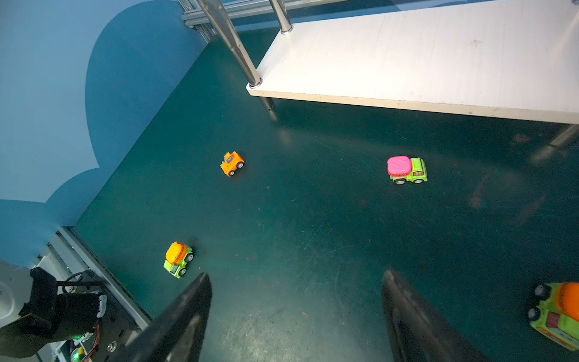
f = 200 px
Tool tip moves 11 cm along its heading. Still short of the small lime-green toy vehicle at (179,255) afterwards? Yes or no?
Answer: yes
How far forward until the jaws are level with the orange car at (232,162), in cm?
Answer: 30.2
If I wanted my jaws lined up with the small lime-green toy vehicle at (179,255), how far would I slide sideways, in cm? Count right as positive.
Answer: -18.3
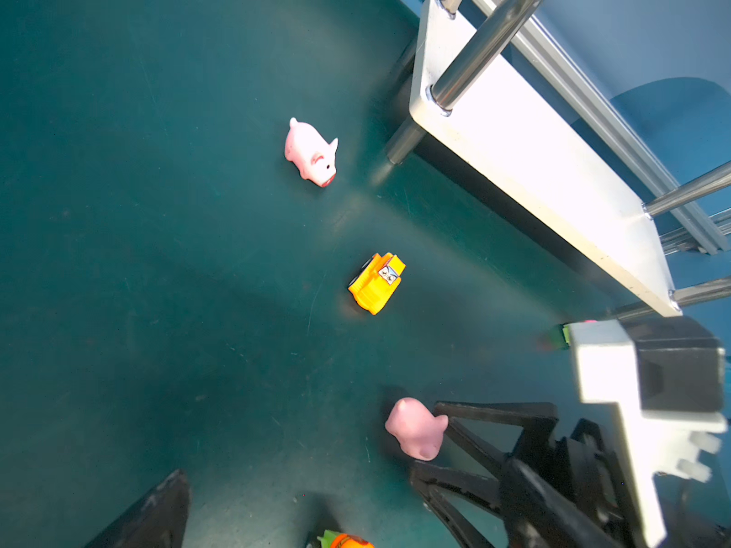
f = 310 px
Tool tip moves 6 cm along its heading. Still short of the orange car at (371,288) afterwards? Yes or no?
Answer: yes
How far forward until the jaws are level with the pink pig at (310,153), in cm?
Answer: 19.6
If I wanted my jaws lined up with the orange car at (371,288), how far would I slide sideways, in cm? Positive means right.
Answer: 2.4
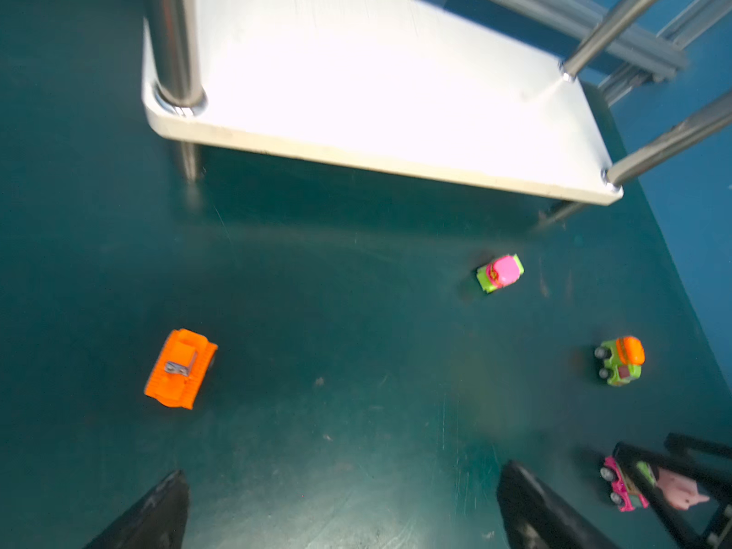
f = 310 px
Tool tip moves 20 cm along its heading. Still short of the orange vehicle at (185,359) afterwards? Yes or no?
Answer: no
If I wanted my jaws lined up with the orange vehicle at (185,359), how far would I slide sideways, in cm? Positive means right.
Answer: -9.1
